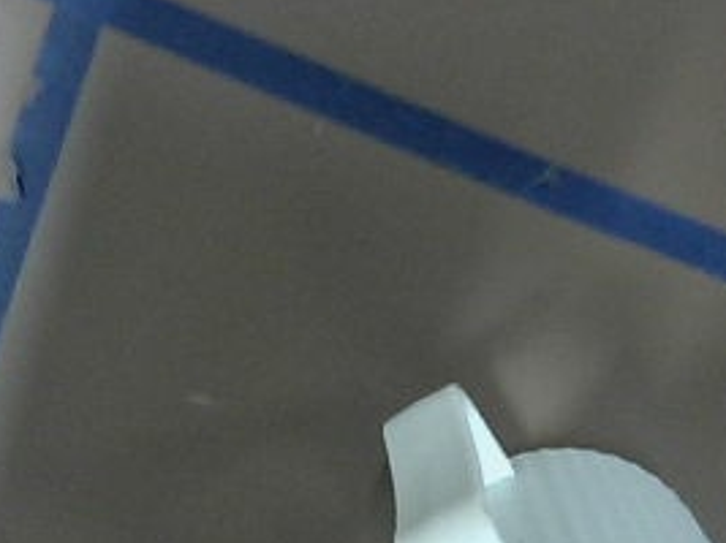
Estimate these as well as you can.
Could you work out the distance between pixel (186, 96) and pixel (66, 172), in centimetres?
Approximately 3.4 centimeters

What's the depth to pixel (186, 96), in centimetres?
Approximately 29.6 centimeters

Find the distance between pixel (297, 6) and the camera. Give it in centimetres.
Approximately 29.1 centimeters

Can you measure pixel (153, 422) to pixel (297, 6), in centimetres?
Approximately 10.8 centimeters

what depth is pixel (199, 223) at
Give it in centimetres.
Approximately 30.4 centimeters

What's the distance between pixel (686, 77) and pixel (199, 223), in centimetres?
Approximately 12.0 centimeters

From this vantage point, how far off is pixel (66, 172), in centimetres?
Approximately 30.1 centimeters

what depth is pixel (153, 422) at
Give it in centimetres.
Approximately 31.7 centimeters

